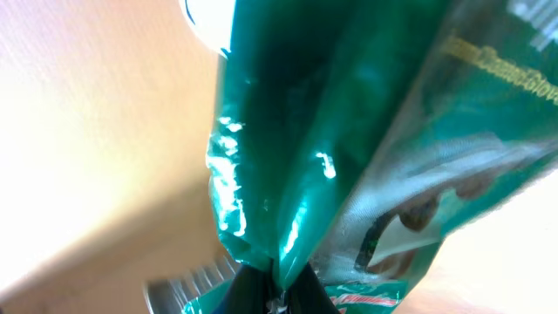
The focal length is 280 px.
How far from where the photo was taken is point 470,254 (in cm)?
21.0

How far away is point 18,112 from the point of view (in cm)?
33.5

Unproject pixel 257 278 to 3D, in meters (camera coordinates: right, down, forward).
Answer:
(-0.005, 0.030, 0.070)

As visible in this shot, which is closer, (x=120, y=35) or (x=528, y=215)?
(x=528, y=215)

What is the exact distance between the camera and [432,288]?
0.260 metres

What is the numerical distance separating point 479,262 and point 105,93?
44.1cm

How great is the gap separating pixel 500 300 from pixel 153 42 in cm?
43.0

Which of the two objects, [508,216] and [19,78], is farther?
[19,78]

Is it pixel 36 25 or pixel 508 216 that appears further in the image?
pixel 36 25

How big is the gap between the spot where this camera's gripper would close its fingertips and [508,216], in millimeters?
162

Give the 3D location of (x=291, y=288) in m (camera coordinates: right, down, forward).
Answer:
(0.004, 0.031, 0.066)

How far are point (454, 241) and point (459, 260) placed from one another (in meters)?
0.018

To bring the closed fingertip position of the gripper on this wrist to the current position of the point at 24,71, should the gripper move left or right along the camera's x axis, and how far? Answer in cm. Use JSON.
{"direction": "left", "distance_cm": 27.9}

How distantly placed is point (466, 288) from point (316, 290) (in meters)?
0.232

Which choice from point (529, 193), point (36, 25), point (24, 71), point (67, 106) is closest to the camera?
point (529, 193)

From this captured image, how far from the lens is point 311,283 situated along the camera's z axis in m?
0.067

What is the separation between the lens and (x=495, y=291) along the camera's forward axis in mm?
204

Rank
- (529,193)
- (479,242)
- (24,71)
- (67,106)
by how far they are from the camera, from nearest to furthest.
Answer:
(529,193), (479,242), (24,71), (67,106)

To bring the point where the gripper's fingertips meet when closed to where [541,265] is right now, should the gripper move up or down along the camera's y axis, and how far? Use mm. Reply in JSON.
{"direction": "down", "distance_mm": 30}

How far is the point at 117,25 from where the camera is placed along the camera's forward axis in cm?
32.3

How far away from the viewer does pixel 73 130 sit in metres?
0.386

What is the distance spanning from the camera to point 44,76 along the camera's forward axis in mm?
322

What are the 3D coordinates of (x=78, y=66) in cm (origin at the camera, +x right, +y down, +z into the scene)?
(-23.4, -10.6, 33.2)

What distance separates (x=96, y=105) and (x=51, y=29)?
0.349ft

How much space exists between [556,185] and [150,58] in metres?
0.406

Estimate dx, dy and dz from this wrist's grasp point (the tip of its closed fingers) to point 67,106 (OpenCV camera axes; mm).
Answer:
(-267, -98, 264)

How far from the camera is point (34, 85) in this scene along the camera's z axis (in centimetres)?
32.4
